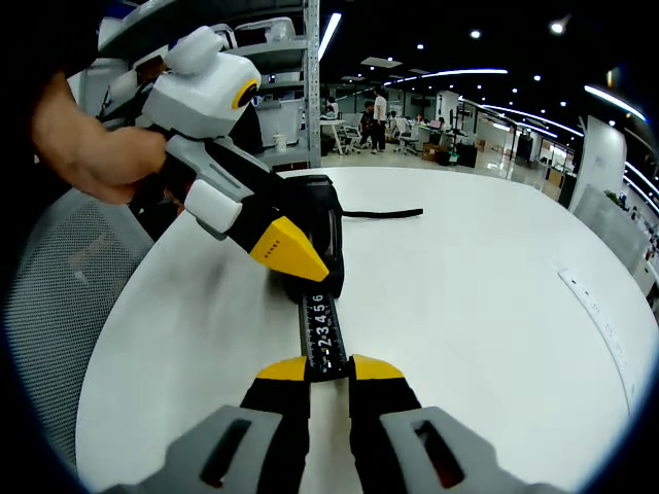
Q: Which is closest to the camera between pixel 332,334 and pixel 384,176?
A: Pixel 332,334.
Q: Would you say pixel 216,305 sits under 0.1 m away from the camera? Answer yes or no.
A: No.
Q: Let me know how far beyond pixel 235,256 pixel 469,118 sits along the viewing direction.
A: 3.991 m.
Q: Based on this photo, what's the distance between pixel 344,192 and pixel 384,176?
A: 0.145 m.
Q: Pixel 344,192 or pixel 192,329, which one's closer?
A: Pixel 192,329.
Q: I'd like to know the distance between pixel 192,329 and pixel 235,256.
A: 0.099 m.
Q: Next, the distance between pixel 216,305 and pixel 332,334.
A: 0.107 m.
